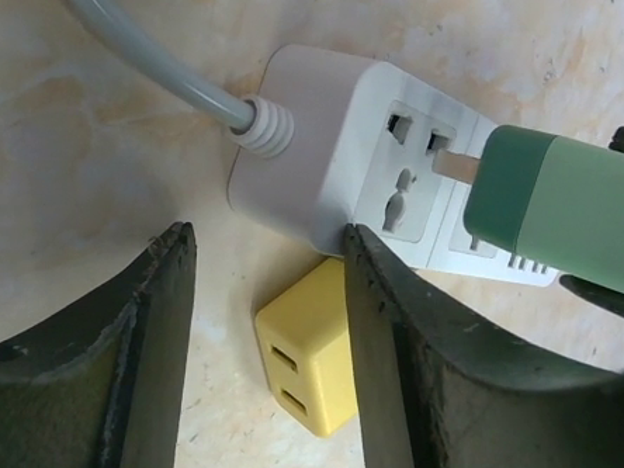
Operator: Spatially speaking, is the white power strip at pixel column 352, row 174 on the right-hand side of the gripper? Answer in JSON.
Robot: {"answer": true}
Operator: Up or down in the image: which way must the yellow plug adapter at pixel column 301, row 328 move to reach the white power strip at pixel column 352, row 174? Answer in JSON.
Robot: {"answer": "up"}
